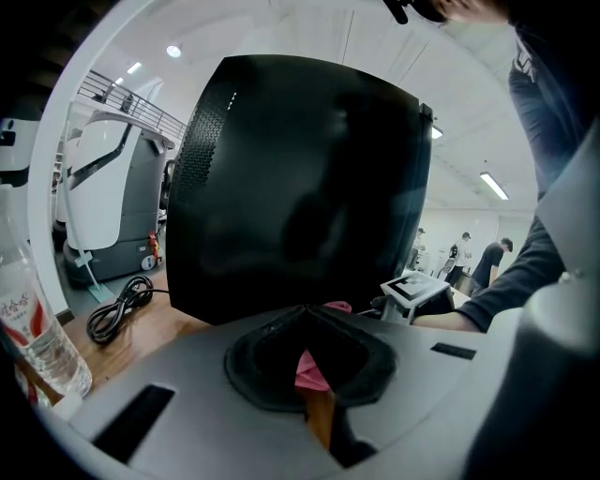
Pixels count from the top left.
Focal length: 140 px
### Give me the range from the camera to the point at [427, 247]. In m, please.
approx. 4.275 m

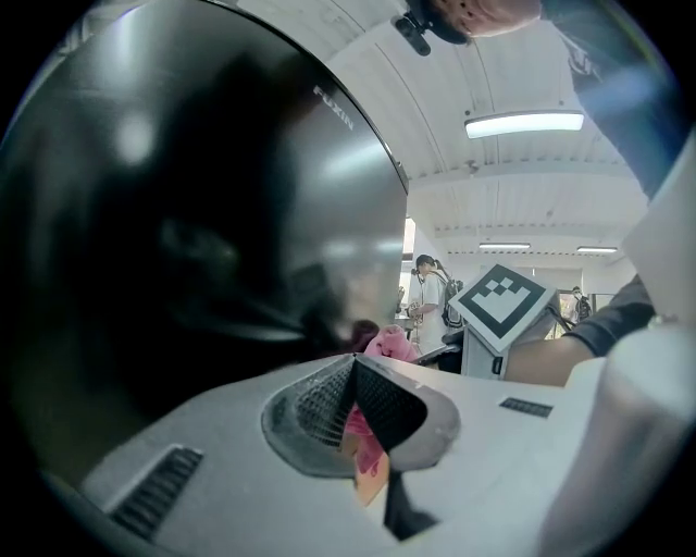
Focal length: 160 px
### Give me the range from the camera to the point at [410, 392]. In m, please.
approx. 0.064 m

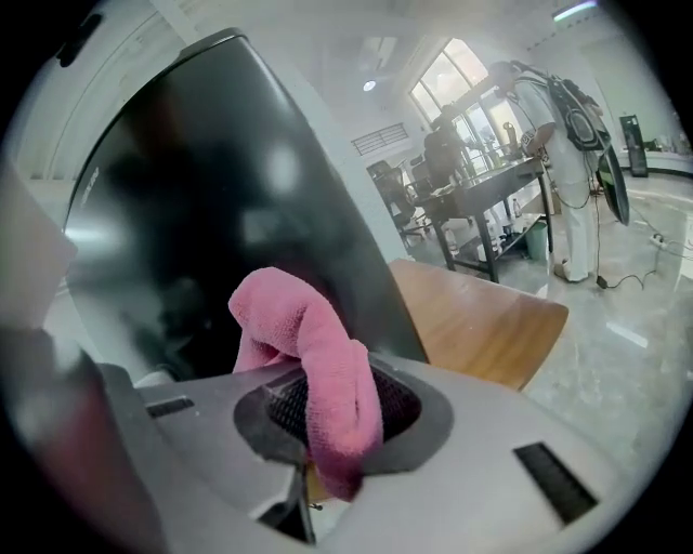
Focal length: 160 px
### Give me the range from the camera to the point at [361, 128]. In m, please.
approx. 5.271 m

